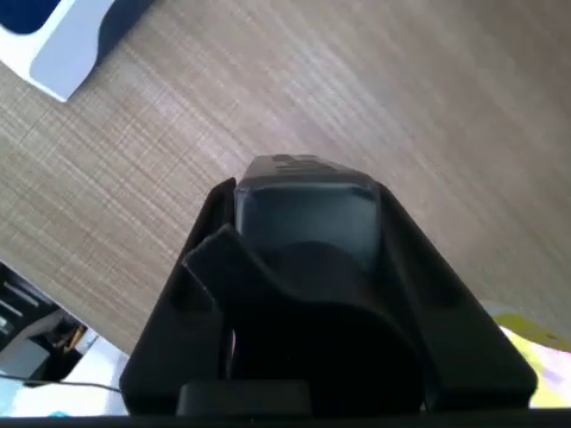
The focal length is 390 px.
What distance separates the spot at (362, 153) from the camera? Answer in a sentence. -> Measured from the camera, the spot at (362, 153) is 8.7 inches away.
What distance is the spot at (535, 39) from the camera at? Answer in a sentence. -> The z-distance from the camera to the spot at (535, 39) is 8.8 inches.
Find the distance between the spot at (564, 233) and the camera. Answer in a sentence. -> From the lens, the spot at (564, 233) is about 9.6 inches away.
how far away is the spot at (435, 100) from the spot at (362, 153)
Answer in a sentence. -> distance from the spot at (362, 153) to the spot at (435, 100) is roughly 2.0 inches
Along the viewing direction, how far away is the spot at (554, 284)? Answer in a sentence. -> From the lens, the spot at (554, 284) is about 9.8 inches away.
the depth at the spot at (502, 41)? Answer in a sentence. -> Measured from the camera, the spot at (502, 41) is 8.7 inches away.
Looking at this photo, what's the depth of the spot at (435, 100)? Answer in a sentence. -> The spot at (435, 100) lies at roughly 8.7 inches from the camera.
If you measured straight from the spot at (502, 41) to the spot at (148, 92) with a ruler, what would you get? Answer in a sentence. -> The direct distance between the spot at (502, 41) and the spot at (148, 92) works out to 7.7 inches.
